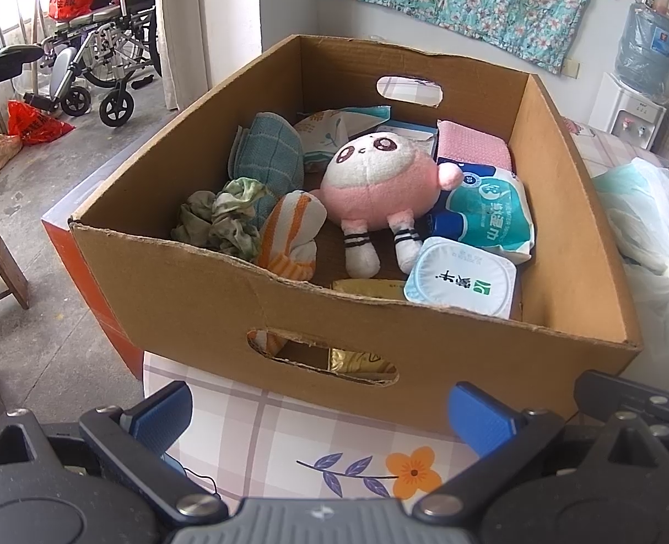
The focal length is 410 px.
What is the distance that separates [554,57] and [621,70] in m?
0.337

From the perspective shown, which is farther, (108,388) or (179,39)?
(179,39)

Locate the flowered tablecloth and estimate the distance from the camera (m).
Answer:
(317, 443), 0.249 m

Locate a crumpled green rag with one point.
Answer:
(221,215)

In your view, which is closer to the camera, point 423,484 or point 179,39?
point 423,484

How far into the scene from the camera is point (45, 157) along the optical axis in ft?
4.686

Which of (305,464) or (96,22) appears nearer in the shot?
(305,464)

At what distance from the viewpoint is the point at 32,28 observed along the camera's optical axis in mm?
1335

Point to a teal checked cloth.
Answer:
(270, 147)

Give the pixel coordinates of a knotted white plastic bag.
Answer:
[664, 244]

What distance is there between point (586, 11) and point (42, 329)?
7.788 feet

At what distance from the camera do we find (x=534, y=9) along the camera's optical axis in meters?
1.488

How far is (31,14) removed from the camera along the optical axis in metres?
1.307

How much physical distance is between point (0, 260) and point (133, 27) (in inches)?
43.95

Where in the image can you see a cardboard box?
[427,349]

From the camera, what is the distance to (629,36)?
50.11 inches

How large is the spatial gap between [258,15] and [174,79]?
41.5 centimetres

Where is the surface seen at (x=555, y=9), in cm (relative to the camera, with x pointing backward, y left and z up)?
(-144.4, -101.5, 121.2)

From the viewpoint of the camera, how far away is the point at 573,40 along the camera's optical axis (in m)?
1.509

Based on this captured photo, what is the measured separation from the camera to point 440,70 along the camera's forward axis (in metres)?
0.442

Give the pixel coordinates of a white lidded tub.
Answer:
(460, 276)

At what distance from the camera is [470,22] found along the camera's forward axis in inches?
64.89

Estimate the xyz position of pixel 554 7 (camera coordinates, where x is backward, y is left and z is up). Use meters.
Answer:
(-1.439, -1.009, 1.217)
